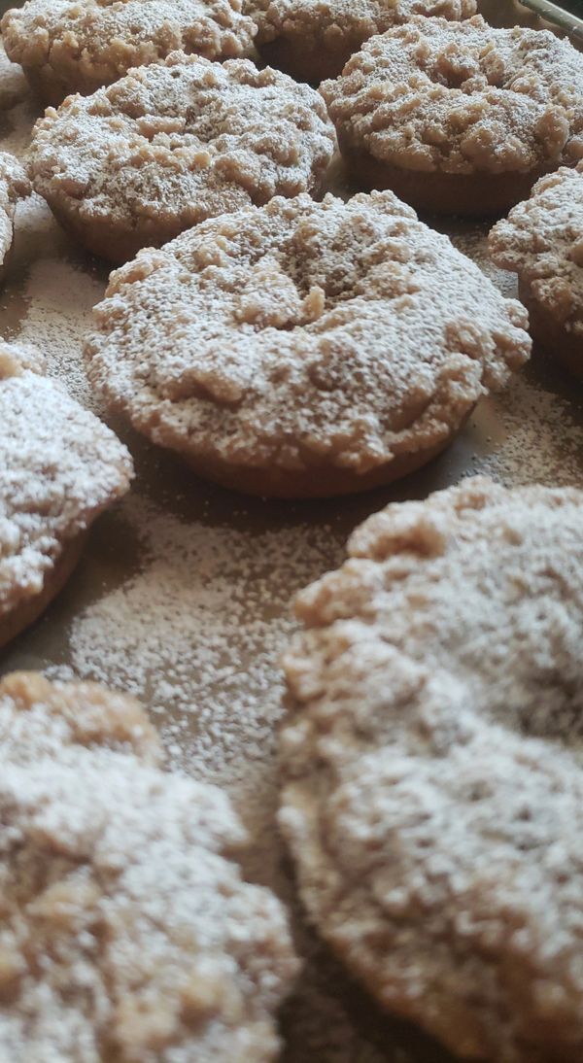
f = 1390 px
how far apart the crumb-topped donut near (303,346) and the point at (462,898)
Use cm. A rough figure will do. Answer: 11
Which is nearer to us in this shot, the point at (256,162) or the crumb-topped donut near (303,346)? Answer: crumb-topped donut near (303,346)
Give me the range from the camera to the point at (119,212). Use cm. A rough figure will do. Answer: 31
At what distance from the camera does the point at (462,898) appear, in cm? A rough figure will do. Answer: 21
